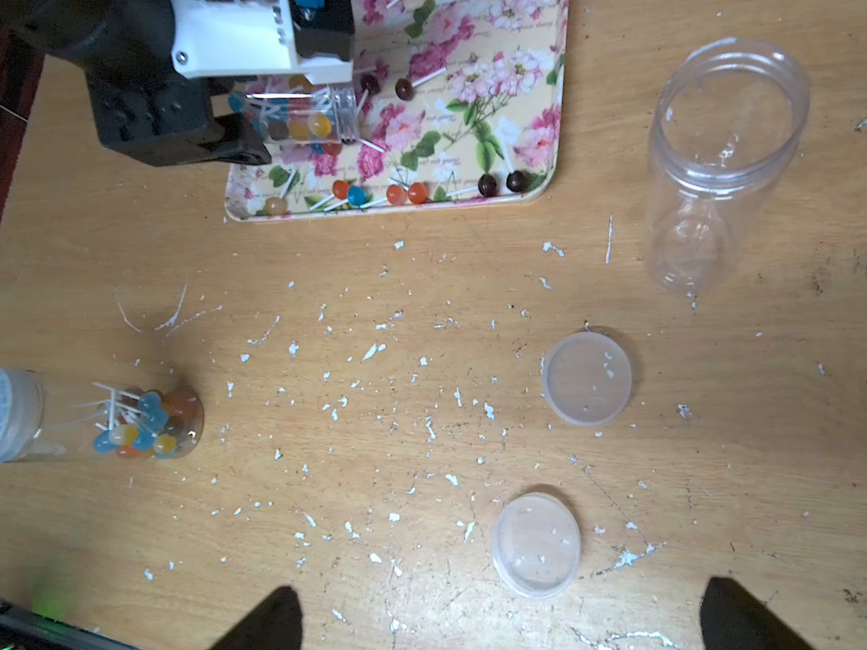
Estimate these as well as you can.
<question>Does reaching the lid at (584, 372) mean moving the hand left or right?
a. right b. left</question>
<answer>a. right</answer>
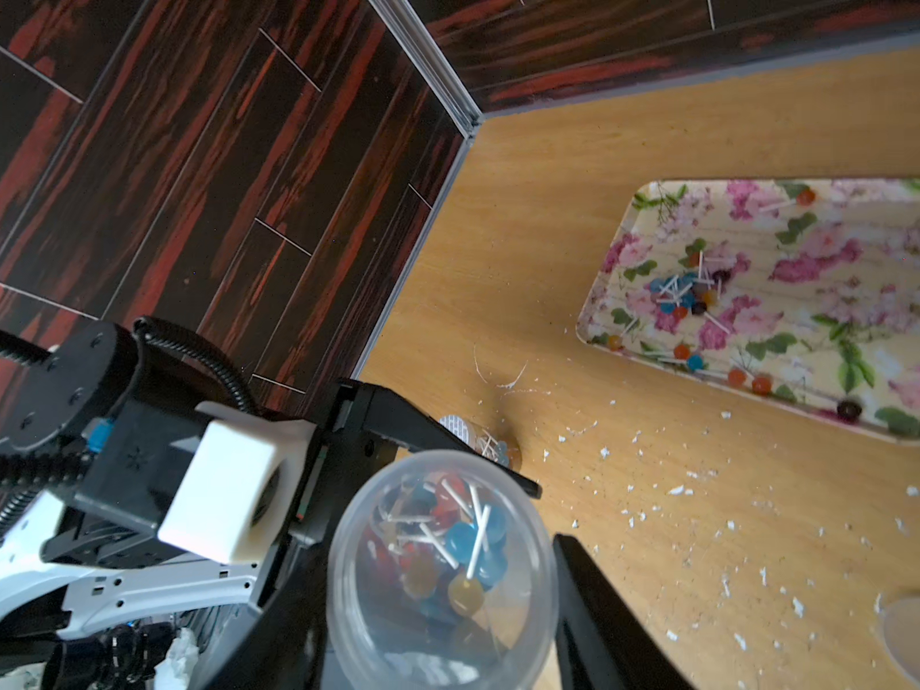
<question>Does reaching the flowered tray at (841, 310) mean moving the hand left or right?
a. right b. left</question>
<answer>a. right</answer>
